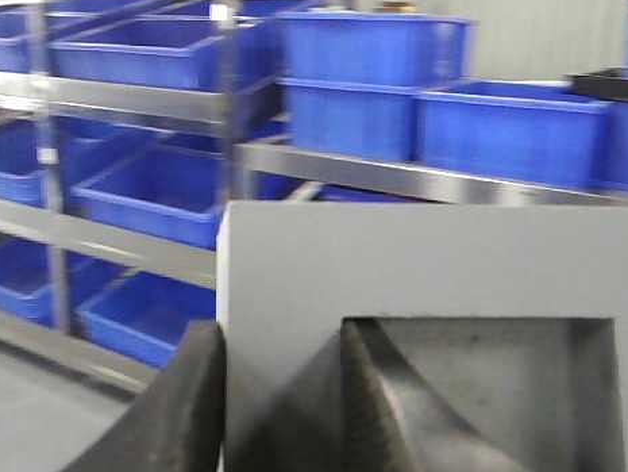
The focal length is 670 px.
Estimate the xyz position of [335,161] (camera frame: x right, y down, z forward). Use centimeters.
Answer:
(4.8, -16.4, 146.9)

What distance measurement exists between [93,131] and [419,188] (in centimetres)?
132.9

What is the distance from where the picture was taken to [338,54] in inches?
59.24

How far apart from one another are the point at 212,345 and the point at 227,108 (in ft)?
5.06

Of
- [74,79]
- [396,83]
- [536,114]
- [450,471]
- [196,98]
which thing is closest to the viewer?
[450,471]

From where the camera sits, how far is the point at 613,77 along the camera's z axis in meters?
1.26

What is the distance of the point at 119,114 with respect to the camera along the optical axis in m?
1.78

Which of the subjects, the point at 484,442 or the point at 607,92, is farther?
the point at 607,92

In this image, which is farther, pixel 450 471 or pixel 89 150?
pixel 89 150

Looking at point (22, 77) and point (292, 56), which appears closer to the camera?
point (292, 56)

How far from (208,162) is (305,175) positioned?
0.63m

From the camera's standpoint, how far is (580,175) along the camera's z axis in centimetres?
129.0

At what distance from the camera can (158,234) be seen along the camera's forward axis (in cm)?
182.5

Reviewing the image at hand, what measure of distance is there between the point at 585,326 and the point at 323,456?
0.174 ft

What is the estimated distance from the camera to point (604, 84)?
1.29 metres

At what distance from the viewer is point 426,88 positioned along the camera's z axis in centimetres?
146.4

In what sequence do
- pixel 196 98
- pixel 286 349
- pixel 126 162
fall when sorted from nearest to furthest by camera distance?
1. pixel 286 349
2. pixel 196 98
3. pixel 126 162

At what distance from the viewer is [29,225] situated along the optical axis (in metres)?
1.75

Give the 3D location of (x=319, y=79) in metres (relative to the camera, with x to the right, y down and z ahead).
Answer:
(0.013, -0.365, 1.537)

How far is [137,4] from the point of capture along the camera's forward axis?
7.328 feet

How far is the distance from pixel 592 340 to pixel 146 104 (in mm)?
1708

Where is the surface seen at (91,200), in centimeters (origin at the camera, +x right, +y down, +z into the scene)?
(-64.8, -10.1, 191.3)

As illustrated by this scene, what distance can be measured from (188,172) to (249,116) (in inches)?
20.04
